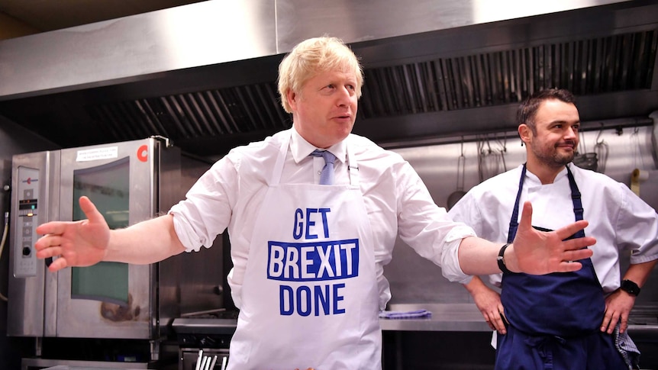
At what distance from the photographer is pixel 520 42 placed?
8.52ft

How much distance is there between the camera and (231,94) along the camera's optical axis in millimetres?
3357

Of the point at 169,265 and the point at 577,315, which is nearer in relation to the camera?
the point at 577,315

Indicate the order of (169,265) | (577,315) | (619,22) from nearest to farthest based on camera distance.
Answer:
(577,315) < (619,22) < (169,265)

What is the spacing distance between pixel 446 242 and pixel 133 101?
265cm

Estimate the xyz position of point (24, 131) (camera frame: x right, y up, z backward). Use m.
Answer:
(-2.14, 0.37, -3.61)

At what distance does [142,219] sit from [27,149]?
4.33ft

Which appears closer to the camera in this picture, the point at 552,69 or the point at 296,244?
the point at 296,244

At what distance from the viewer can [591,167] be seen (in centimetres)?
302

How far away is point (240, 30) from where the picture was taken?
9.20 feet

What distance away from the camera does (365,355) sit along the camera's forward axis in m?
1.46

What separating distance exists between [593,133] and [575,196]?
4.25 ft

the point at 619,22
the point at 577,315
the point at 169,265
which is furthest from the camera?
the point at 169,265

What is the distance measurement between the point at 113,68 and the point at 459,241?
2411 millimetres

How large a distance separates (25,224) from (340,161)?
2.55 meters

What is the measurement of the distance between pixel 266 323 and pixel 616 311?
132 cm

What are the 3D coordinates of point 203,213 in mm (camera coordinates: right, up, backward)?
(-376, -85, -1545)

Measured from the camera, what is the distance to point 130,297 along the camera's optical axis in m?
2.92

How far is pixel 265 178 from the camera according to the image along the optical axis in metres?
1.60

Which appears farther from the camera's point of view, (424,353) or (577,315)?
(424,353)

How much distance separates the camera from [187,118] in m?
3.60

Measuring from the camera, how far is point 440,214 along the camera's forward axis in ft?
5.34

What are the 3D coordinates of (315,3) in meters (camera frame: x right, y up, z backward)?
(-0.07, 0.95, -2.70)
